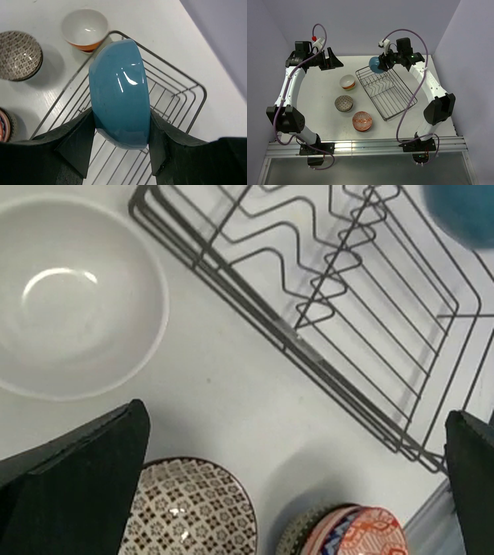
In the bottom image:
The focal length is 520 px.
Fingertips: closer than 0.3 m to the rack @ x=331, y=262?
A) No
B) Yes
A) No

